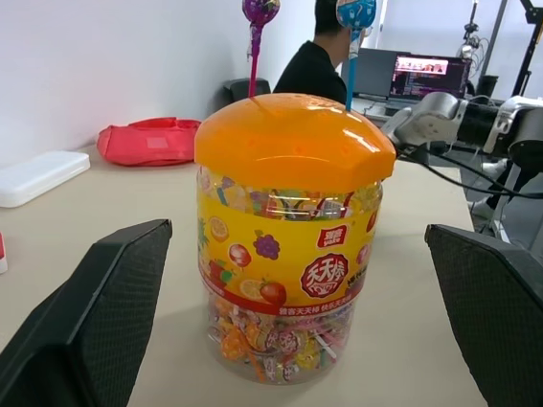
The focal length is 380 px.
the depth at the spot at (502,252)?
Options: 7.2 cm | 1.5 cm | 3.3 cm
7.2 cm
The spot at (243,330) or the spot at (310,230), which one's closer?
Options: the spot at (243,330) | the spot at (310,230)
the spot at (310,230)
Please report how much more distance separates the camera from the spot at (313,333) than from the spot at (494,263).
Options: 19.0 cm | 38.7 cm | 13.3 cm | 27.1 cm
19.0 cm
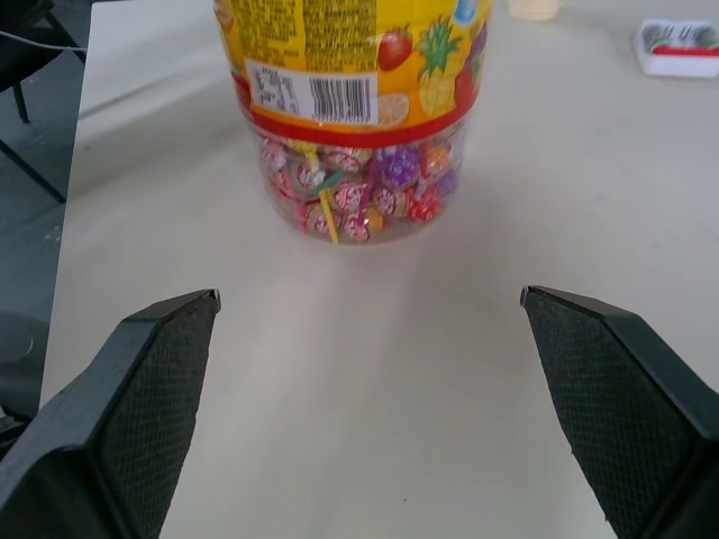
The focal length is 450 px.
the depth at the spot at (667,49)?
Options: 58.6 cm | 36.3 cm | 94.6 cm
36.3 cm
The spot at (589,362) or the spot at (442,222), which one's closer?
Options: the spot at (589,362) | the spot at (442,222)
the spot at (589,362)
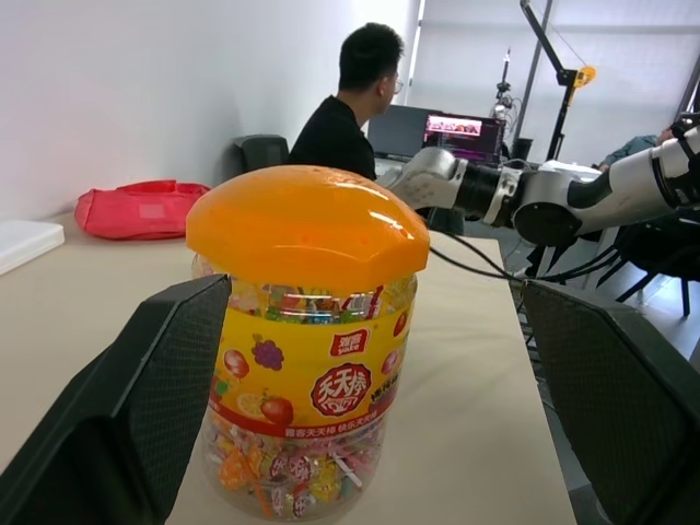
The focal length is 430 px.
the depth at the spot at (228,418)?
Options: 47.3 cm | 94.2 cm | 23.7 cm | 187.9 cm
23.7 cm
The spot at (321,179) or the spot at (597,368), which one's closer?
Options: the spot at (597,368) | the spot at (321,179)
the spot at (597,368)
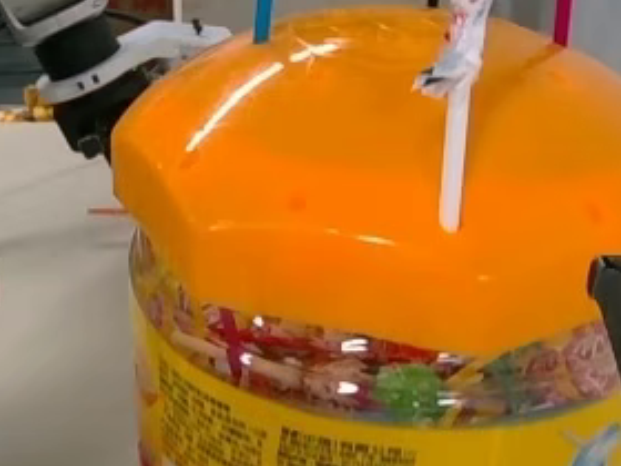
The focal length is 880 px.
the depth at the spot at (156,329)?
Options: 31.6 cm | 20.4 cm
20.4 cm
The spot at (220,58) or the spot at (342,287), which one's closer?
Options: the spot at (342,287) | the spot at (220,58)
the spot at (342,287)
